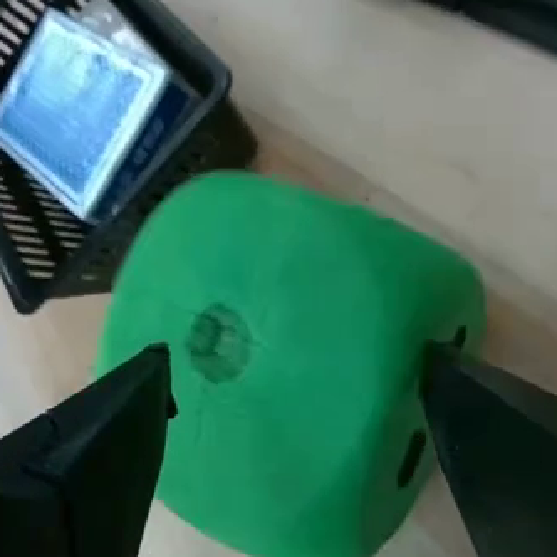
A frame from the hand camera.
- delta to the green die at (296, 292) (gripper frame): 0.0 inches to the left, 0.5 inches up and 0.3 inches forward
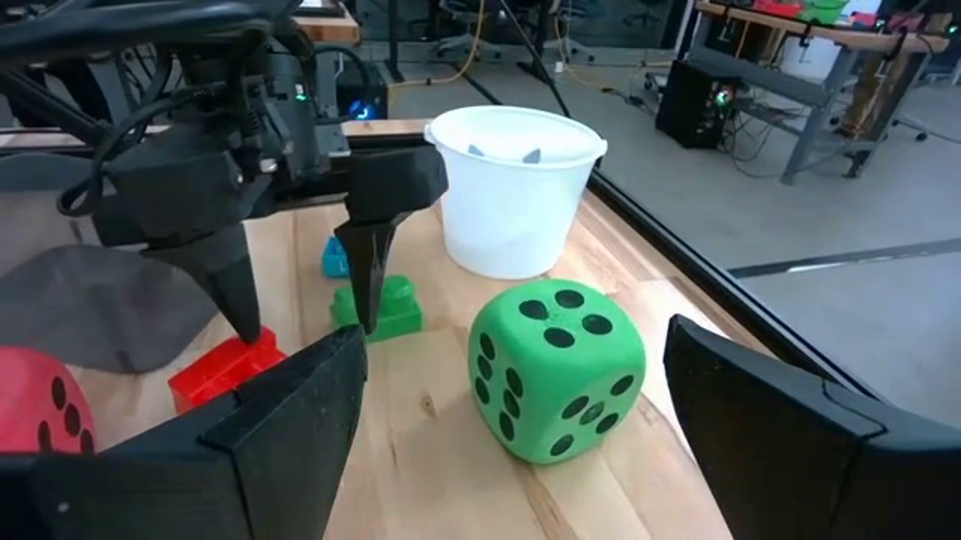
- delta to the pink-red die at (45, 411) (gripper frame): 8.0 inches to the left, 3.2 inches down and 3.2 inches forward
